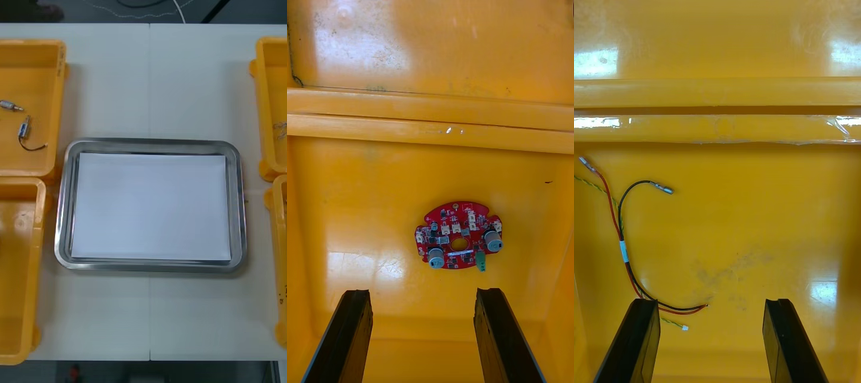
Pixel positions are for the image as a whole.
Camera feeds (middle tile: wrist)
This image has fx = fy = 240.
So which is further, the round red circuit board located at (458, 234) or point (538, 100)?
Options: point (538, 100) | the round red circuit board located at (458, 234)
the round red circuit board located at (458, 234)
Work out how far point (457, 114) is from point (463, 230).
Options: 6.8 cm | 13.1 cm
13.1 cm
I want to know how far point (457, 114) is from the camera.
Options: 15.8 cm | 36.4 cm | 55.3 cm | 24.0 cm
15.8 cm
Please compute the straight-line distance between point (410, 278) and the round red circuit board located at (458, 234).
Options: 2.5 cm | 5.6 cm | 3.8 cm | 8.3 cm
8.3 cm
Measure the straight-line distance from point (539, 285) to point (472, 285).
Options: 17.5 cm | 8.2 cm
8.2 cm
